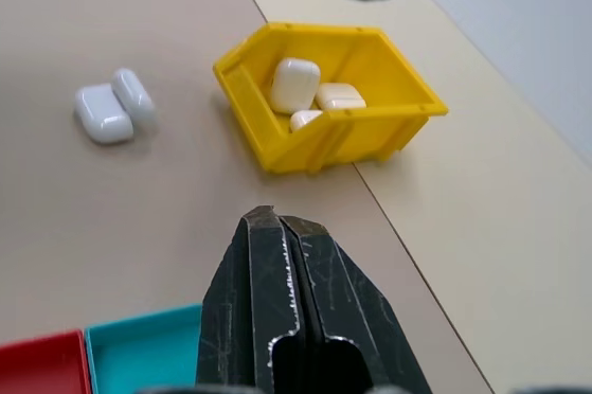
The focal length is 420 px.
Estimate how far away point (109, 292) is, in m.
0.251
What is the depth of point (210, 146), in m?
0.350
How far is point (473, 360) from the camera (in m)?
0.308
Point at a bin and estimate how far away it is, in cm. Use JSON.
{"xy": [327, 137], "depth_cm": 32.4}
